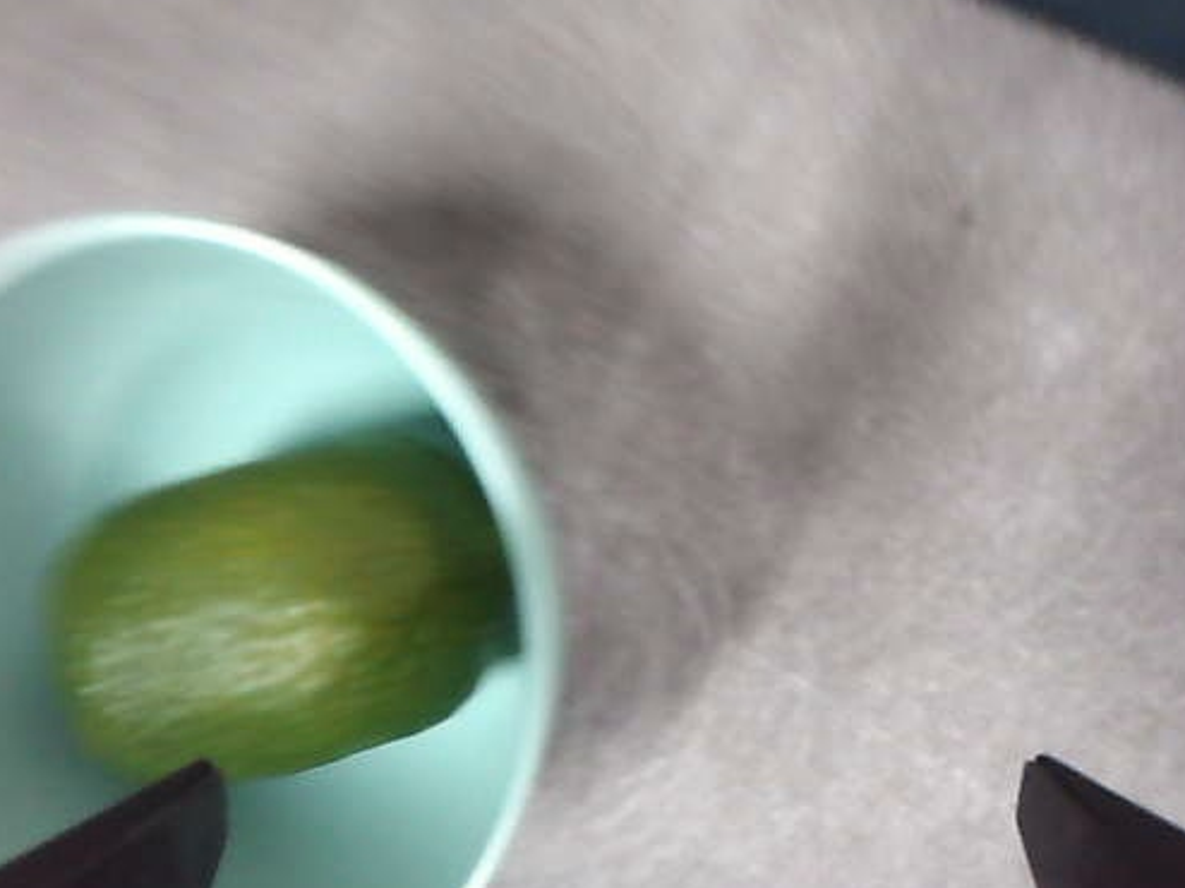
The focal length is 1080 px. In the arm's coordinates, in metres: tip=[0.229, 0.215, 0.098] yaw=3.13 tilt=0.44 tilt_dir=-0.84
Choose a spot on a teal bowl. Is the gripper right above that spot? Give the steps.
Teal bowl: at (104, 358)
Going straight down, the gripper lands at: (746, 683)
Gap right in the image ≈ -0.096 m
Gap up in the image ≈ 0.054 m
Image right, in the arm's axes = (cos(yaw), sin(yaw)) = (cos(3.13), sin(3.13)) = (-1.000, 0.012)
Image up, in the arm's axes = (-sin(yaw), cos(yaw)) = (-0.012, -1.000)
Move = gap right × image right + gap up × image up = -0.096 × (-1.000, 0.012) + 0.054 × (-0.012, -1.000) = (0.095, -0.055) m
Goal = tip + move = (0.229, 0.215) + (0.095, -0.055) = (0.324, 0.160) m
Distance to move = √(0.095² + (-0.055)²) = 0.110 m
Lined up (within 0.02 m)? 0.110 ≥ 0.02, so no
